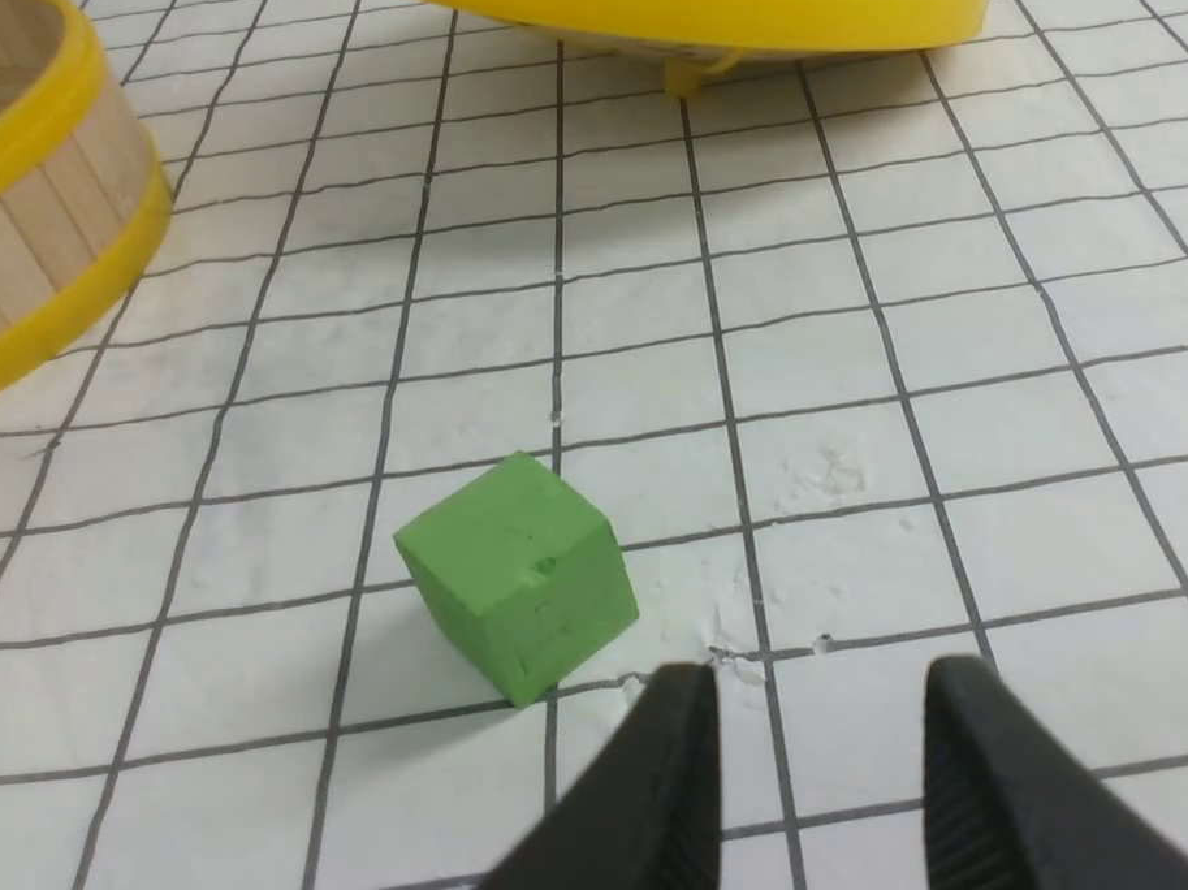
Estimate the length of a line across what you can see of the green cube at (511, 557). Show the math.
Physical span ≈ 4.8 cm
Opposite edges: (462, 488), (585, 660)
Span in pixels = √((585 − 462)² + (660 − 488)²) = 211 px
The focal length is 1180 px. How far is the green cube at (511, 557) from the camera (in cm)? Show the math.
Distance from the camera = focal length × physical span ÷ span in pixels = 1180 × 4.8 ÷ 211 = 26.8 cm
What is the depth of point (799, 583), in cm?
28.3
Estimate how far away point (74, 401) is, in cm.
36.4
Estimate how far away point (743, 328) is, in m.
0.36
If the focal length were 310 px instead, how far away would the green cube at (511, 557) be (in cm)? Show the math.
Distance from the camera = focal length × physical span ÷ span in pixels = 310 × 4.8 ÷ 211 = 7.1 cm
